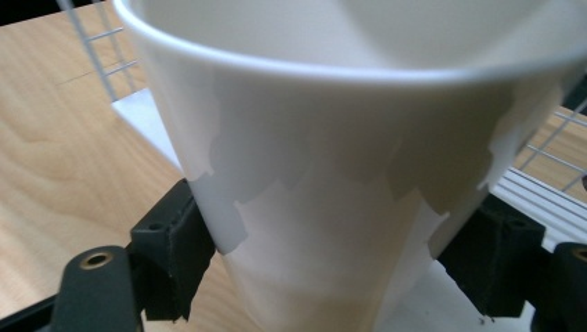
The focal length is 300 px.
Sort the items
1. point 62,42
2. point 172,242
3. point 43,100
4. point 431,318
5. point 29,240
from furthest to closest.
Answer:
point 62,42 → point 43,100 → point 29,240 → point 431,318 → point 172,242

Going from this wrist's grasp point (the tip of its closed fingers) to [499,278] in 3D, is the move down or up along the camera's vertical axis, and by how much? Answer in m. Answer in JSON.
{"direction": "down", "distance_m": 0.019}

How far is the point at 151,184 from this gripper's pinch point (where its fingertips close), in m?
0.134

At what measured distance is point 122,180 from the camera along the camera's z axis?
0.200m

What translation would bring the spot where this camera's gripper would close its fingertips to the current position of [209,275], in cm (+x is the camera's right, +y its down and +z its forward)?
(-5.4, 5.3, 4.9)

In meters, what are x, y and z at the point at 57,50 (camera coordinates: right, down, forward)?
(-0.240, -0.118, 0.305)

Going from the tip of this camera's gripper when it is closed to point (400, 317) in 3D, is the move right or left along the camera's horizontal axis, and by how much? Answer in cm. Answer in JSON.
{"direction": "right", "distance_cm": 4.0}

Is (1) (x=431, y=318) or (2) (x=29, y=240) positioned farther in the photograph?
(2) (x=29, y=240)

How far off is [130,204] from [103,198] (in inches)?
0.75

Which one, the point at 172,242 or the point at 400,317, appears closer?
the point at 172,242

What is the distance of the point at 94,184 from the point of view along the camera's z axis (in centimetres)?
19.7

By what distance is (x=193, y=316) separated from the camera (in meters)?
0.148

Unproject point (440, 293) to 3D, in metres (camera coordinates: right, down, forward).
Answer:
(0.071, 0.062, 0.144)

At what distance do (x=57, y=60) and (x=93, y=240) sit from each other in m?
0.223

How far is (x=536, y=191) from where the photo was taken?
0.623 ft

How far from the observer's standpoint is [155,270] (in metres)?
0.065

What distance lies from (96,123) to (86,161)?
0.041m

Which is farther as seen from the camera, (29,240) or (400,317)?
(29,240)

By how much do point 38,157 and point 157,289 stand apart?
21.1 centimetres

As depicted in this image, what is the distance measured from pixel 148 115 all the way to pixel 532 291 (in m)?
0.231

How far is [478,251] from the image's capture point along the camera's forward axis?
0.071 meters

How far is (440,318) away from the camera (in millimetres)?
137

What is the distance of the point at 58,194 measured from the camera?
191mm

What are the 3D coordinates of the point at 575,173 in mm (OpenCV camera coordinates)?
(209, 6, 221)

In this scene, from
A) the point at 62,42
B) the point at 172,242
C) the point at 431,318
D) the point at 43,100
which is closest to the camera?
the point at 172,242

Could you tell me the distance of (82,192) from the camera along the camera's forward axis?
7.58 inches

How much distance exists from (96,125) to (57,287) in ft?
0.420
